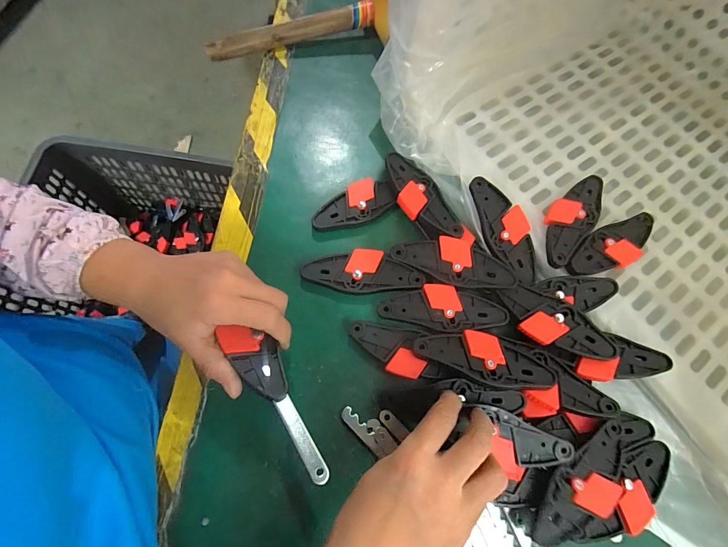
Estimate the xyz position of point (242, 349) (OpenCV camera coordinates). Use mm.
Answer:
(-99, 62, 287)

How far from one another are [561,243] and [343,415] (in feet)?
0.935

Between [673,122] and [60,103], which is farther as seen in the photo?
[60,103]

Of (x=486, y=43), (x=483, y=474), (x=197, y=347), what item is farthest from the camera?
(x=486, y=43)

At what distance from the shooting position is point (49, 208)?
27.9 cm

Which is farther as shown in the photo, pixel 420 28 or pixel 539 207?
pixel 539 207

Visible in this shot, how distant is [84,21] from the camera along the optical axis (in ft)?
4.684

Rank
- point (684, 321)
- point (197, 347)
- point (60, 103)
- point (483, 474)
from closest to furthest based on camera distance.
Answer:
1. point (483, 474)
2. point (197, 347)
3. point (684, 321)
4. point (60, 103)

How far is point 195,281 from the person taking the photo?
0.887ft

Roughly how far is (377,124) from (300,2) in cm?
23.6

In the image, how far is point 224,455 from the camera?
12.30 inches

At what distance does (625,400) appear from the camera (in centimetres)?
34.7

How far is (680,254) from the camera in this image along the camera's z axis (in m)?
0.393

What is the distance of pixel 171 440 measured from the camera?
0.309 metres

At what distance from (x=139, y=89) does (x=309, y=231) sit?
144.9cm

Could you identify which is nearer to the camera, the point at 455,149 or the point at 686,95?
the point at 455,149

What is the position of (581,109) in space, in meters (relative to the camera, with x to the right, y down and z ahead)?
(0.282, -0.212, 0.457)

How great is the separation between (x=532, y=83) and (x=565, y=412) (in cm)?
40.7

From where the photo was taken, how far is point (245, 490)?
30.4 cm

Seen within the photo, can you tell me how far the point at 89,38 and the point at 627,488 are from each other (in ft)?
6.762

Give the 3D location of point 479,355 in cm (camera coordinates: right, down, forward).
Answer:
(10.7, 7.6, 32.7)

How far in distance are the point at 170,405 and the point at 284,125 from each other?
33.5cm

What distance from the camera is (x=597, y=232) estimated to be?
1.241 ft
